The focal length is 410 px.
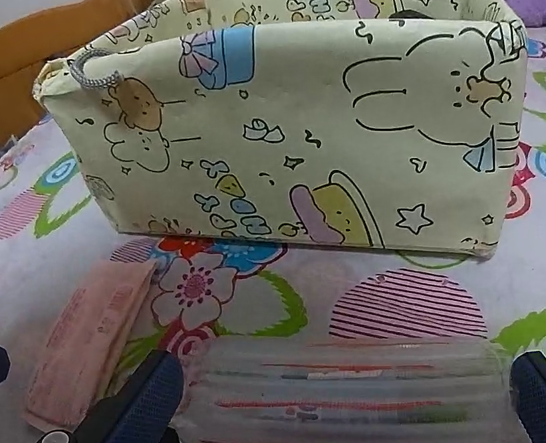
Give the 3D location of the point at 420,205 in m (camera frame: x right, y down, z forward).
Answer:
(0.053, -0.006, 0.141)

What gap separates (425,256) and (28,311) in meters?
0.206

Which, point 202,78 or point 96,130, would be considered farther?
point 96,130

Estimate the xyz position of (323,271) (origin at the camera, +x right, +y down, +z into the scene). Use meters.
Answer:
(0.021, 0.021, 0.169)

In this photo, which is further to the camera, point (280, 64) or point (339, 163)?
point (339, 163)

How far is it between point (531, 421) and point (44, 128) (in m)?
0.495

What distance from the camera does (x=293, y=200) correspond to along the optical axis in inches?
6.28

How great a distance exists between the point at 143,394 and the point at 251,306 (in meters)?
0.077

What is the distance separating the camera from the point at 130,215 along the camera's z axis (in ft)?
0.647

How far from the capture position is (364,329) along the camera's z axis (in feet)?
0.470

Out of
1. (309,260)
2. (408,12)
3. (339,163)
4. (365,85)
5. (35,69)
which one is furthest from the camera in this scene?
(35,69)

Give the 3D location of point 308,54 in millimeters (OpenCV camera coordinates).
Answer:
(9, -50, 115)

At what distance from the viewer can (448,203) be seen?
0.448ft

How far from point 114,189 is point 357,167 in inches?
4.42

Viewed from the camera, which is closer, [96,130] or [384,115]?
[384,115]

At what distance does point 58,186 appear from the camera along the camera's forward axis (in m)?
0.291

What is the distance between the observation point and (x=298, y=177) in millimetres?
150

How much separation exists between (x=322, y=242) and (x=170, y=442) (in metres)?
0.101

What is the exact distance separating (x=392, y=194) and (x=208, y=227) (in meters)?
0.085

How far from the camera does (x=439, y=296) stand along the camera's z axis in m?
0.146

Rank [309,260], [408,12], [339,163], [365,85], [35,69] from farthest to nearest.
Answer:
[35,69] → [408,12] → [309,260] → [339,163] → [365,85]

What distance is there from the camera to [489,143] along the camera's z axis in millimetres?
117

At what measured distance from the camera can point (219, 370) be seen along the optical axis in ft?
0.465
